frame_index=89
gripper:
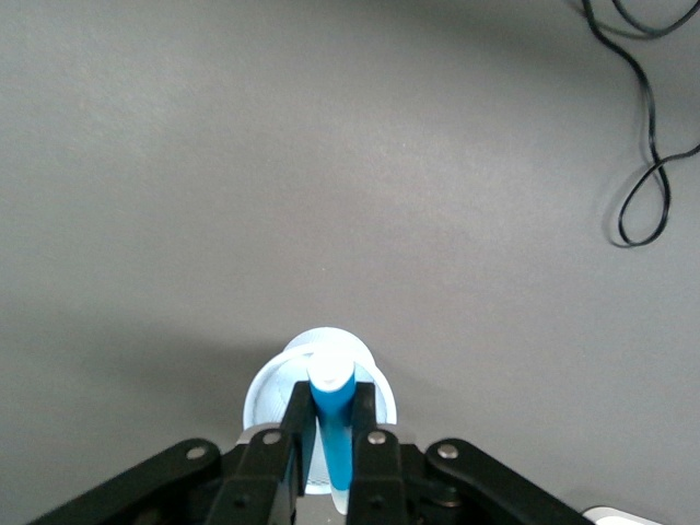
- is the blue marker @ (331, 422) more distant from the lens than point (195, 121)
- no
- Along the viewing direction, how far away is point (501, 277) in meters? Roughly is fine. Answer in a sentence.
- Looking through the camera, point (501, 277) is about 0.35 m away.
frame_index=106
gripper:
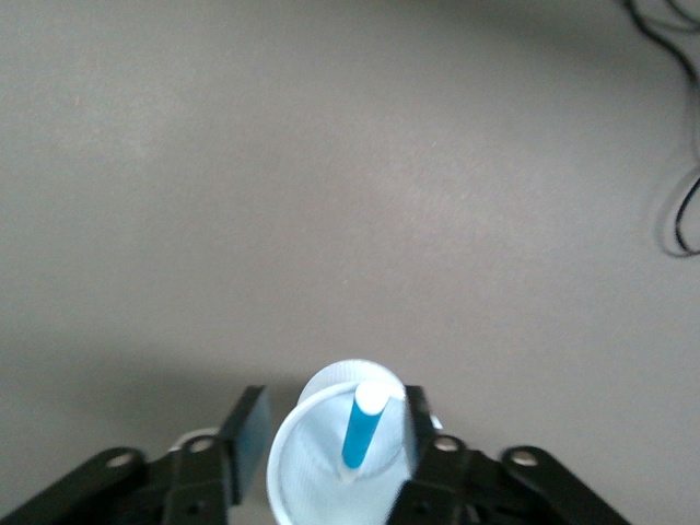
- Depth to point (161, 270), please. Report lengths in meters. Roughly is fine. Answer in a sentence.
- In this image, the depth of point (161, 270) is roughly 0.30 m.
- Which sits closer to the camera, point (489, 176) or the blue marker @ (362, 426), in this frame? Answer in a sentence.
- In this photo, of point (489, 176) and the blue marker @ (362, 426), the one closer to the camera is the blue marker @ (362, 426).
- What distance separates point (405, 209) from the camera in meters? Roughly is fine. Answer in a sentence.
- The photo places point (405, 209) at a depth of 0.32 m.
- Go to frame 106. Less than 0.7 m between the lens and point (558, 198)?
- yes
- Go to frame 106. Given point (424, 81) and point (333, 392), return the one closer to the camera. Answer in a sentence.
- Measured from the camera, the closer of point (424, 81) and point (333, 392) is point (333, 392).
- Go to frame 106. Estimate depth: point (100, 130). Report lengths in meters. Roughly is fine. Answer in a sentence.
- Along the camera's viewing axis, point (100, 130) is 0.31 m out.
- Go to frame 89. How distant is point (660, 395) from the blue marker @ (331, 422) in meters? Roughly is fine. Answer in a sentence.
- Point (660, 395) lies at a distance from the blue marker @ (331, 422) of about 0.35 m.
